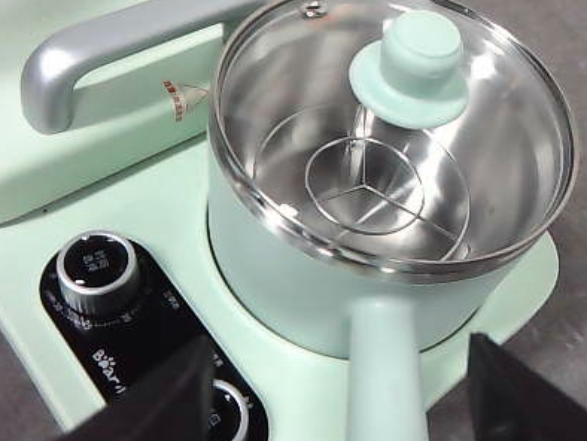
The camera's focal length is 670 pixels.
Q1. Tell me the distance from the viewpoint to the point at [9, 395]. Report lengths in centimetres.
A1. 34.0 cm

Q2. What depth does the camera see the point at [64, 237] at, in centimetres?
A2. 32.8 cm

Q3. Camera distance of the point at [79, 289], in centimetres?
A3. 29.5 cm

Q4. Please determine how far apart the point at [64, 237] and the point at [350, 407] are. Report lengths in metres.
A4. 0.164 m

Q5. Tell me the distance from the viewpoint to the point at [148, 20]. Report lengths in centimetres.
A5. 31.7 cm

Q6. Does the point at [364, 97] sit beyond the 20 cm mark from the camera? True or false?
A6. true

